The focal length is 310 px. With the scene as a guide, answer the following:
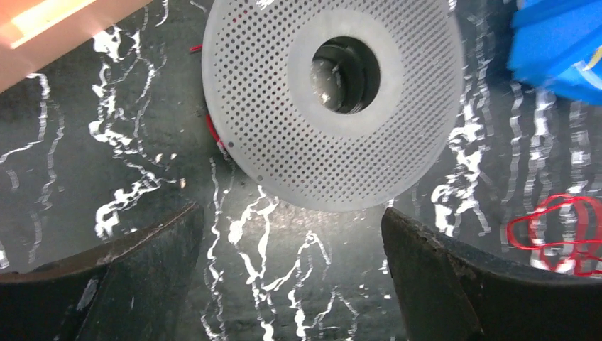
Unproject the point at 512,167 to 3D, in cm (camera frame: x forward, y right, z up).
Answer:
(34.8, 24.8, 0.7)

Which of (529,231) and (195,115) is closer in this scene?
(195,115)

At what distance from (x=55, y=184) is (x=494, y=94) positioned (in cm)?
42.6

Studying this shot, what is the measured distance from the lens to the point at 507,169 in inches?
13.66

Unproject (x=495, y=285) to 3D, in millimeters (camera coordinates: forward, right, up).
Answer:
(64, 42, -24)

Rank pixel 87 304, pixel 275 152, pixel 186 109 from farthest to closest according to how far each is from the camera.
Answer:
1. pixel 186 109
2. pixel 275 152
3. pixel 87 304

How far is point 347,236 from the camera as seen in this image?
30.7 cm

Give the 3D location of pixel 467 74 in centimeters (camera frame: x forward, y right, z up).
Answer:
(31.9, 18.0, 10.3)

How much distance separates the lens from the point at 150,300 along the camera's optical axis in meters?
0.10

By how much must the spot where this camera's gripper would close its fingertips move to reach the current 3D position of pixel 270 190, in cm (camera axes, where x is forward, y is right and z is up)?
(6.5, -1.5, 0.6)

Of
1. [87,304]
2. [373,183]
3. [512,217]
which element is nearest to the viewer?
[87,304]

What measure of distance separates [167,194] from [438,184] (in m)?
0.27

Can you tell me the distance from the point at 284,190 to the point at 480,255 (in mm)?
144

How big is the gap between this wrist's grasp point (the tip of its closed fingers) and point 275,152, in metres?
0.07

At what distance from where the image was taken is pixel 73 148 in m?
0.24

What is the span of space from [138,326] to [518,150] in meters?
0.40

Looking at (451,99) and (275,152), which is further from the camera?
(451,99)

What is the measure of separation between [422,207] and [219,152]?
21.7 centimetres

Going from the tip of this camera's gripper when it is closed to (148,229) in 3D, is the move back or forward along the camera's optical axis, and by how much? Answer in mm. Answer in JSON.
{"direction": "back", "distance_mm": 41}

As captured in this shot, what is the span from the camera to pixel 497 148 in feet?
1.11

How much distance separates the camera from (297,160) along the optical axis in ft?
0.71

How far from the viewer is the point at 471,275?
0.238 feet

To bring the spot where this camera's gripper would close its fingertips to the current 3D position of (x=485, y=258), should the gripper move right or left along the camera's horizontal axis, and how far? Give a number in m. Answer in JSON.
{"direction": "right", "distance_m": 0.055}

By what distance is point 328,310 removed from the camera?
1.025ft

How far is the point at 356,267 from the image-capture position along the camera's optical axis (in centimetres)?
31.4

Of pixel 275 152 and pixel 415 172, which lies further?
pixel 415 172

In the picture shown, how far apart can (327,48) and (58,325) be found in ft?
0.82
